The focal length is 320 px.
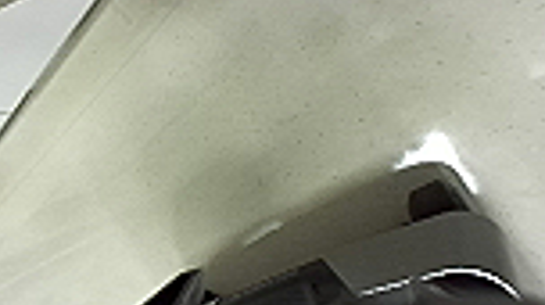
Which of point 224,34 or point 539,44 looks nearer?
point 539,44

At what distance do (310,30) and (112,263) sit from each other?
0.837m

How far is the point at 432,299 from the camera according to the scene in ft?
0.942

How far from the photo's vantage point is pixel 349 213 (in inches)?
25.44

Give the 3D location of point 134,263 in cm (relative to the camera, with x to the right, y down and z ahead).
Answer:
(-38.7, 31.3, 90.1)

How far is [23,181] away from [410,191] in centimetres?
114.7

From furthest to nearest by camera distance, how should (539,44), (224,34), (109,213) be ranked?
(109,213), (224,34), (539,44)

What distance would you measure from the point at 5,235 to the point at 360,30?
4.382ft

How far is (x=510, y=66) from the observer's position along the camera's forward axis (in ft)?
1.715

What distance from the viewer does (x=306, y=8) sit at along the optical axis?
24.37 inches

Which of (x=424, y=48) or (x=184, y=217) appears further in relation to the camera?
(x=184, y=217)

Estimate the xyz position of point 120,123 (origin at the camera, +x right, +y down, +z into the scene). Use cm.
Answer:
(-39.7, -7.5, 83.0)

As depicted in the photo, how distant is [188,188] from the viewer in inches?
30.89

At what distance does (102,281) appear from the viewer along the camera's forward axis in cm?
96.8

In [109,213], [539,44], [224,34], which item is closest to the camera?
[539,44]

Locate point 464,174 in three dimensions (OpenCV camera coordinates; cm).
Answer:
(32.7, 3.7, 56.6)

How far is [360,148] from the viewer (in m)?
0.622

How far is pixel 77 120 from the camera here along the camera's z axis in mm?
885

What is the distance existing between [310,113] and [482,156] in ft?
0.995

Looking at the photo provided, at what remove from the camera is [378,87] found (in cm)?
59.6

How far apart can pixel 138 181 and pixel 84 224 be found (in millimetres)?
275

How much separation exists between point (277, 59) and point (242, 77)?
0.087 m

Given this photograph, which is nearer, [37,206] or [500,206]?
[500,206]
